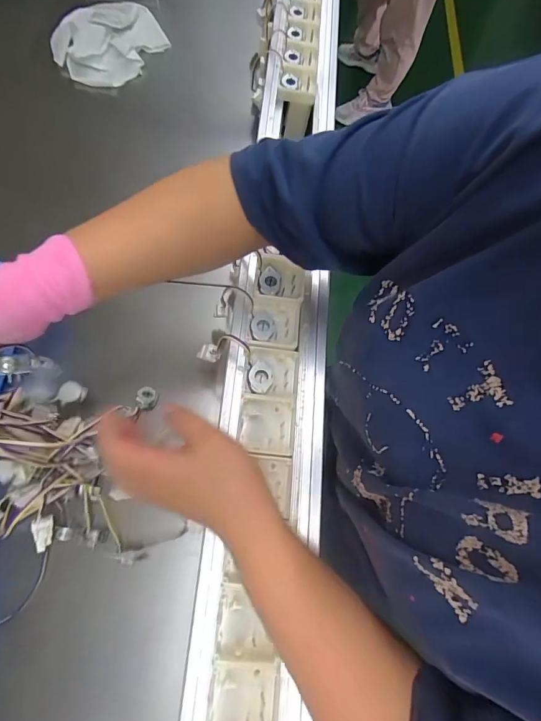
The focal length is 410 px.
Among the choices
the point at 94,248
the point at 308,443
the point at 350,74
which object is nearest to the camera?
the point at 94,248

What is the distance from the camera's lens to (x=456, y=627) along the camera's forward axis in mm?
220

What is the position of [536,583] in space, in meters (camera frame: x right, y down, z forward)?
(0.118, 0.098, 0.189)

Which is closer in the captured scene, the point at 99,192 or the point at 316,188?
the point at 316,188

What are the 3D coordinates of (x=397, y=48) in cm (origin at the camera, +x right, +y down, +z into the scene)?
(45.6, -112.5, 135.9)

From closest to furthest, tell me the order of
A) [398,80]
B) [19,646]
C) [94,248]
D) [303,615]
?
[303,615] → [94,248] → [19,646] → [398,80]

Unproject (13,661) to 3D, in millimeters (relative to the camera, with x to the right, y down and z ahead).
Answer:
(-424, 493, 726)

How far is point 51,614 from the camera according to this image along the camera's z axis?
77.3cm

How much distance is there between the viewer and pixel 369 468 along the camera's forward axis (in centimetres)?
29.9

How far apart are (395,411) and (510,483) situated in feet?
0.238

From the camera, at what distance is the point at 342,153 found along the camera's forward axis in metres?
0.253

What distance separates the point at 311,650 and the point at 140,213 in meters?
0.308

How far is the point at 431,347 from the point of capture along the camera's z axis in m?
0.241

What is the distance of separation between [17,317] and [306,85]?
19.00 inches

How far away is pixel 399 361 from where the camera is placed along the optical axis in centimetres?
25.7

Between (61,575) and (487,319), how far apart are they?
2.877 feet

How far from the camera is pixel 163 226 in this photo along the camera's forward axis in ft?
0.991

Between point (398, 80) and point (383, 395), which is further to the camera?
point (398, 80)

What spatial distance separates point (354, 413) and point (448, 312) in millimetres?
112

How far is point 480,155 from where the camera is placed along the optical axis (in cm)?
19.0

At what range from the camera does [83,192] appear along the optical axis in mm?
1643

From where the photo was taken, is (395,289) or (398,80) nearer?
(395,289)

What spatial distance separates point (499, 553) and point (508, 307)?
0.122m
